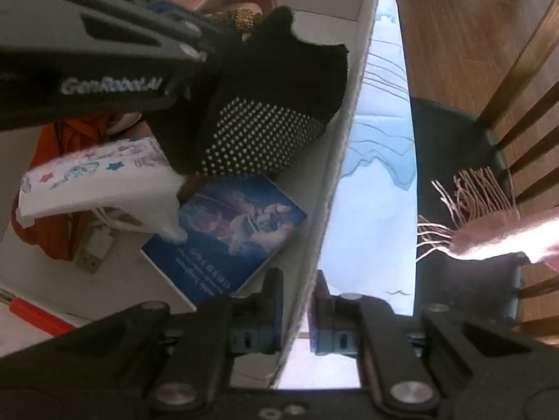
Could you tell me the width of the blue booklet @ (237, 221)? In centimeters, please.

4.9 cm

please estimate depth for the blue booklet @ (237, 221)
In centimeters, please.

It's roughly 19.8 cm from the lens.

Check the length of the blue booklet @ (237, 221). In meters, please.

I'd put the blue booklet @ (237, 221) at 0.072 m.

